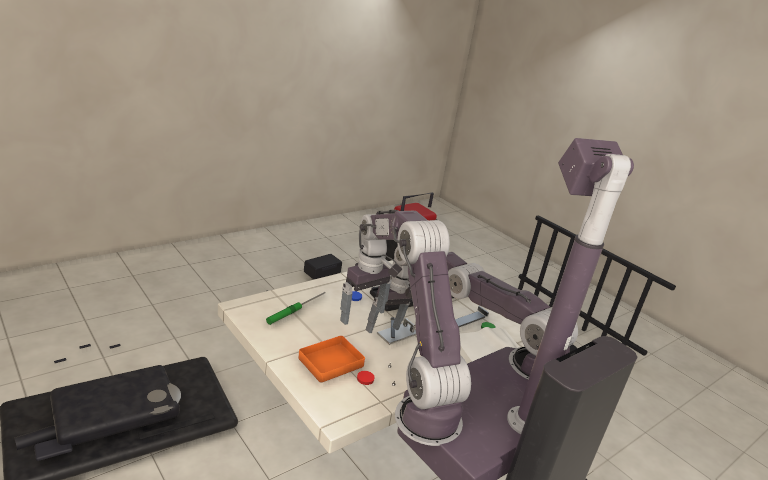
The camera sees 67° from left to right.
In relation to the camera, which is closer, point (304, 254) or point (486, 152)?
point (304, 254)

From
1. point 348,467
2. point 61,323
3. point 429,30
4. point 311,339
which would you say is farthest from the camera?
point 429,30

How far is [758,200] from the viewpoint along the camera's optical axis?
3256mm

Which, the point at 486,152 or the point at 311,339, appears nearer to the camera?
the point at 311,339

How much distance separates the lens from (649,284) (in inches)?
126.01

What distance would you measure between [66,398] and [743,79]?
12.220 feet

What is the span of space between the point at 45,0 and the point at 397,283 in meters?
2.374

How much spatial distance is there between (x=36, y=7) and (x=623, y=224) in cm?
364.7

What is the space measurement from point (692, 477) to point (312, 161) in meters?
3.010

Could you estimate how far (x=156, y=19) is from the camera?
3.170 m

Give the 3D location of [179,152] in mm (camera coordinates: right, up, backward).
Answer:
(-1269, 543, -3583)

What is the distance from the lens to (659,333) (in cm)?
370.8

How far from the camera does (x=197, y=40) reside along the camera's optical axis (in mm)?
3354

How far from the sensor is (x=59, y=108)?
120.78 inches

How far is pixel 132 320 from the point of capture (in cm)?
303.6

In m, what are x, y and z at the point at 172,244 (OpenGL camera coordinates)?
(-1.394, -0.030, -3.806)

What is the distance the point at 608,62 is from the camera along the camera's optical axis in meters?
3.809

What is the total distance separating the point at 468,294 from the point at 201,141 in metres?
2.599

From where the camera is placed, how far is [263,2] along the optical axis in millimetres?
3495

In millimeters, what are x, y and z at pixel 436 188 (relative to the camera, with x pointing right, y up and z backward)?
(475, 465, -5219)

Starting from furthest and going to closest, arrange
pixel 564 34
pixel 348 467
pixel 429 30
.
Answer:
pixel 429 30 > pixel 564 34 > pixel 348 467

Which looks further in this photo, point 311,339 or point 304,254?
point 304,254

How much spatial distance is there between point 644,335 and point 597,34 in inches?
78.40
